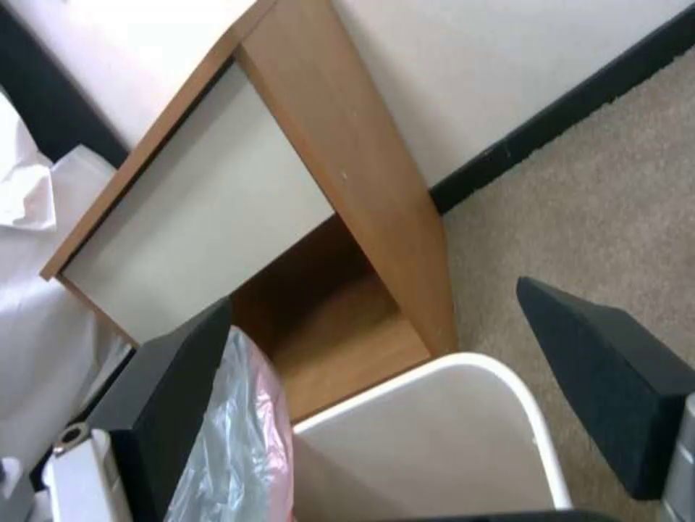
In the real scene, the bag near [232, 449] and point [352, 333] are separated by 38 cm, point to point.
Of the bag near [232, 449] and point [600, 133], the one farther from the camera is point [600, 133].
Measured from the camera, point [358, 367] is 56 cm away.
